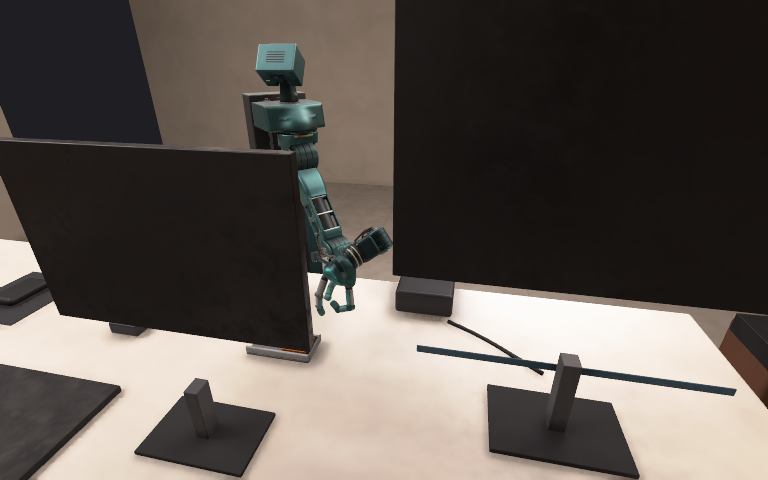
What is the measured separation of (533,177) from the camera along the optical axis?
0.636 m

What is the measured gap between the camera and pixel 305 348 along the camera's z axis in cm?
66.9

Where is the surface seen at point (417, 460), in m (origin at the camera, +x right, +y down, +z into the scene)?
(0.068, 0.445, 0.793)

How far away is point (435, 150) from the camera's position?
0.650m

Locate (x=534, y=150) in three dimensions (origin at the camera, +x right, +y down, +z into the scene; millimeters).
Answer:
(237, -141, 618)

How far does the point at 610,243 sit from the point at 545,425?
445mm

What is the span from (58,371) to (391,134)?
4016 millimetres

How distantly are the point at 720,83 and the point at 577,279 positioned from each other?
34.4cm

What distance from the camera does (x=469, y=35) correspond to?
571 millimetres

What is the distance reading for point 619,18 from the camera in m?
0.527

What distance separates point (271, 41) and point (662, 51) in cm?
468.2

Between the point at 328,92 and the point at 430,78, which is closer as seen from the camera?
the point at 430,78

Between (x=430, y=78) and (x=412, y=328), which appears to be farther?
(x=412, y=328)

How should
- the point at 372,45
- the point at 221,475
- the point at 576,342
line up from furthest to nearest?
the point at 372,45 > the point at 576,342 > the point at 221,475

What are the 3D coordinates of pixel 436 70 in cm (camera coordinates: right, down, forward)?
(8.0, -25.9, 60.0)

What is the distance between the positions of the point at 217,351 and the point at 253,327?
0.501 m

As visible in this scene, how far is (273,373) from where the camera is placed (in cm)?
101.1

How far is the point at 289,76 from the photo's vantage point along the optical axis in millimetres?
1193

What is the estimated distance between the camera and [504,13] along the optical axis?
1.808 feet

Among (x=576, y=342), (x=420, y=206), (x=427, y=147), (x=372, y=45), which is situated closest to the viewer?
(x=427, y=147)

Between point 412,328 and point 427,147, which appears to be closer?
point 427,147

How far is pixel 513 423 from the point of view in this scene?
85.8cm

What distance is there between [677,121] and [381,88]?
4158 mm
